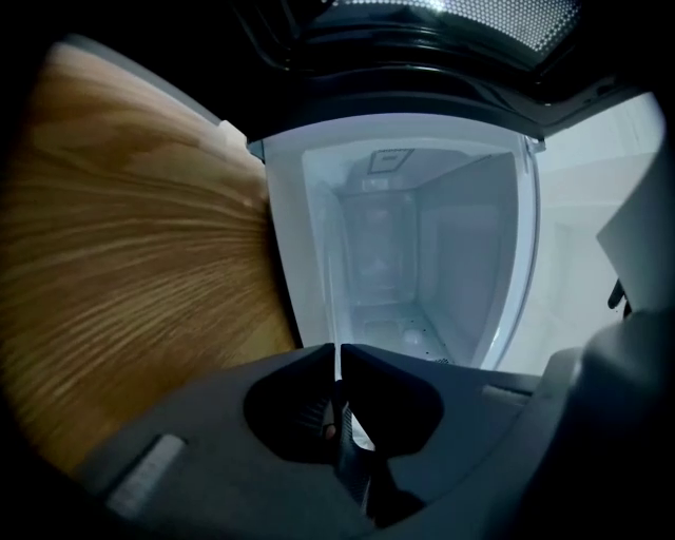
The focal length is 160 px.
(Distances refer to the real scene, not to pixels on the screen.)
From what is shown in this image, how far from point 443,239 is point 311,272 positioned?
0.818 feet

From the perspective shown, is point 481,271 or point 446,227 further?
point 446,227

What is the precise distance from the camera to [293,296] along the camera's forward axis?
0.426 ft

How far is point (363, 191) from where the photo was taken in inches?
12.63

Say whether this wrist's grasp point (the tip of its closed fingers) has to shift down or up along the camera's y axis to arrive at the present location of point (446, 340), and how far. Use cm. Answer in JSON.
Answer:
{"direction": "down", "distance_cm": 8.4}

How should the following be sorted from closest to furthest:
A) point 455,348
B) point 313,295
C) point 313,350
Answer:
point 313,350 → point 313,295 → point 455,348

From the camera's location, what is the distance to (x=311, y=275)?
0.124m

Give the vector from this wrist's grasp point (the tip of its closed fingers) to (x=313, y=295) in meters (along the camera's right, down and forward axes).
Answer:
(-0.028, -0.028, 0.020)

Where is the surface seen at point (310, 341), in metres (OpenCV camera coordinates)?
(-0.027, 0.075, 0.146)

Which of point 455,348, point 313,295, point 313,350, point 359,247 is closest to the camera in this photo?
point 313,350

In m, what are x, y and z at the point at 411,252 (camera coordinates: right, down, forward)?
(0.176, -0.029, 0.357)

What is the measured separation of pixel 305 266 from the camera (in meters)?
0.122

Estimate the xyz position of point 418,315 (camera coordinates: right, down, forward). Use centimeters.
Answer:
(18.6, 11.8, 33.5)

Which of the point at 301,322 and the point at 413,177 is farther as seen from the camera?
the point at 413,177

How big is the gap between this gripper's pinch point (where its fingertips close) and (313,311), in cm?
4.0

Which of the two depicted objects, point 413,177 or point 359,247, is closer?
point 413,177

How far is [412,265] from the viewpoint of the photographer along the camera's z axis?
0.363 metres

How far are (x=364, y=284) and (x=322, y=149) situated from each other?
0.331m

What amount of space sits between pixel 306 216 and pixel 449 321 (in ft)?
0.951

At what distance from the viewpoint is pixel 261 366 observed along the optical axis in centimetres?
6.6

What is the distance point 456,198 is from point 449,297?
0.165 m

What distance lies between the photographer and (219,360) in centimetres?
7.2

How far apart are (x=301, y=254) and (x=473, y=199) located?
210mm

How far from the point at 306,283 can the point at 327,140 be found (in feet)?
0.345

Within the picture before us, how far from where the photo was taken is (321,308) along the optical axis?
5.25 inches

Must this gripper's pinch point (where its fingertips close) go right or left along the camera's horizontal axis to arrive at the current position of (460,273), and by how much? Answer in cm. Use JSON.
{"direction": "right", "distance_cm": 18.1}

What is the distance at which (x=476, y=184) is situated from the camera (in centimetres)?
13.8
